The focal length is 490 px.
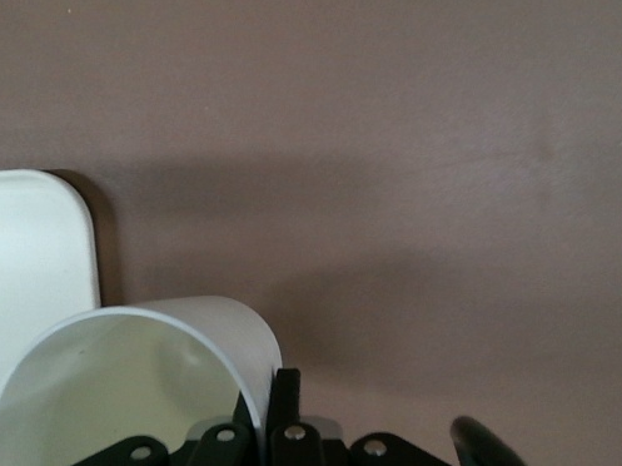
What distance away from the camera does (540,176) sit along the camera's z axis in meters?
0.234

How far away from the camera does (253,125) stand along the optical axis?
242 mm

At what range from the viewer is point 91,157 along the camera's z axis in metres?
0.250

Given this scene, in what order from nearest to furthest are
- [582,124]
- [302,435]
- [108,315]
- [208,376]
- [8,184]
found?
[302,435]
[108,315]
[208,376]
[582,124]
[8,184]

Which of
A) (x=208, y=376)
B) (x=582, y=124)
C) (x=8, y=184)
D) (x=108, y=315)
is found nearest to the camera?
(x=108, y=315)

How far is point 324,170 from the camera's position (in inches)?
9.52

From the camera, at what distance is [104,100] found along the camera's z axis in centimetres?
24.6

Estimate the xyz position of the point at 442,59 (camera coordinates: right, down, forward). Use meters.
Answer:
(0.063, -0.084, 0.231)

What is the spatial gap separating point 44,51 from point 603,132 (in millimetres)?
282

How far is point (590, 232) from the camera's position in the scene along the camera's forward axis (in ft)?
0.773

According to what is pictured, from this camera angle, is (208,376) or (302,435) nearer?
(302,435)

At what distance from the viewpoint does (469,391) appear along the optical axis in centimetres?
24.9

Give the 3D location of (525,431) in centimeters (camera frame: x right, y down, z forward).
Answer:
(10.9, 10.1, 25.0)

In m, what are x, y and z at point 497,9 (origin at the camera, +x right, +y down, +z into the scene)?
(0.088, -0.106, 0.226)

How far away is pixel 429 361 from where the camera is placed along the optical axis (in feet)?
0.817

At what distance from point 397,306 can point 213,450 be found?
0.494 feet

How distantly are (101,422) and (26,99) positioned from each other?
0.175 m

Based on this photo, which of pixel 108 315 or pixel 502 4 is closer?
pixel 108 315

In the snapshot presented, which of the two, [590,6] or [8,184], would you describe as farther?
[8,184]

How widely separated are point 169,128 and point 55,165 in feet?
0.216

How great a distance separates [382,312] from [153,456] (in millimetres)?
157

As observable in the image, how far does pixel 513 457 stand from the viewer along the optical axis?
0.776 ft

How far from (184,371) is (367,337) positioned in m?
0.093
